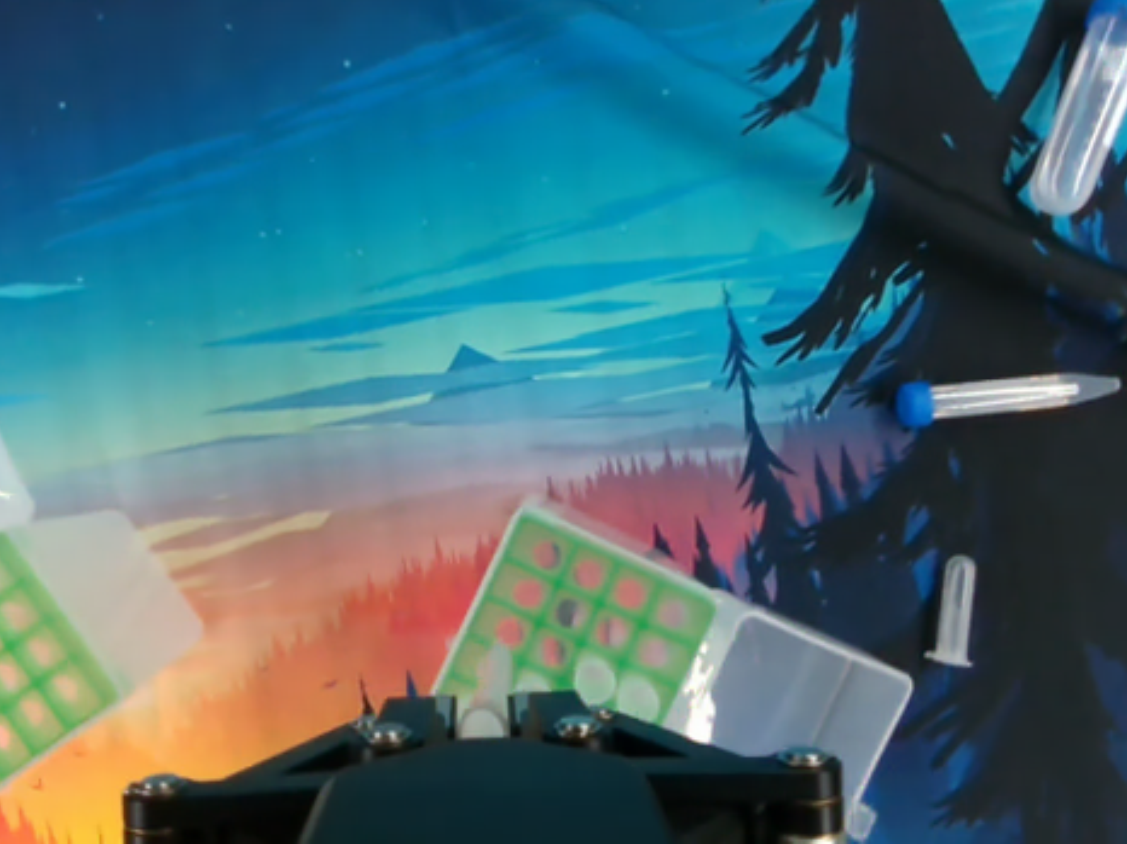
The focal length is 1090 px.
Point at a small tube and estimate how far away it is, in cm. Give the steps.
Location: (951, 615)
Edges: (947, 663), (953, 557)
Size in pixels = √((953 - 947)² + (663 - 557)²) = 106 px
Real size ≈ 5.3 cm
Distance = focal length · real size / size in pixels = 1090 · 5.3 / 106 = 54.5 cm
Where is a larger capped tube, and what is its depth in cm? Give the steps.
Location: (1077, 71)
Edges: (1061, 88), (1125, 116)
Size in pixels = √((1125 - 1061)² + (116 - 88)²) = 70 px
Real size ≈ 3.2 cm
Distance = focal length · real size / size in pixels = 1090 · 3.2 / 70 = 49.8 cm
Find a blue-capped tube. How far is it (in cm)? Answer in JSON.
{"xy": [1004, 397], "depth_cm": 53.7}
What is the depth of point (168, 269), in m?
0.561
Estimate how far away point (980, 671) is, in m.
0.549
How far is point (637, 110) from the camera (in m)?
0.547
